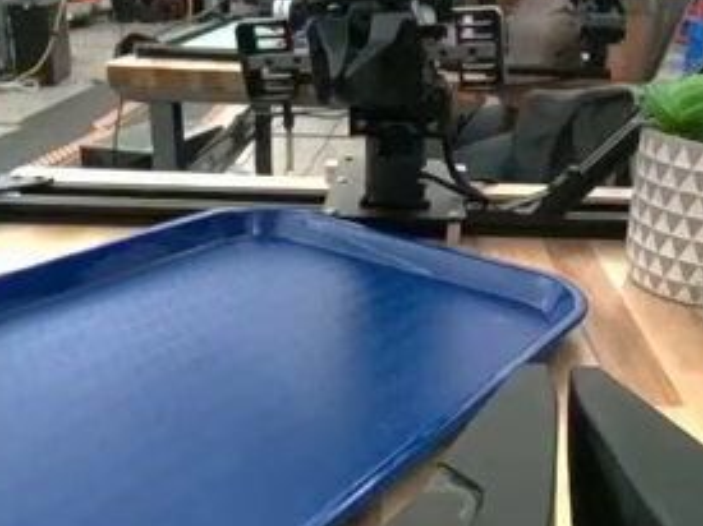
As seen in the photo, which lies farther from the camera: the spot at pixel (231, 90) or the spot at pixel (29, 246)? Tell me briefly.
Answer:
The spot at pixel (231, 90) is the more distant one.
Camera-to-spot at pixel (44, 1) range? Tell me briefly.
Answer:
Estimated at 547.7 centimeters.
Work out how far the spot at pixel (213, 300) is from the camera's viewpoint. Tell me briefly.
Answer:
Somewhere near 61.2 centimeters.
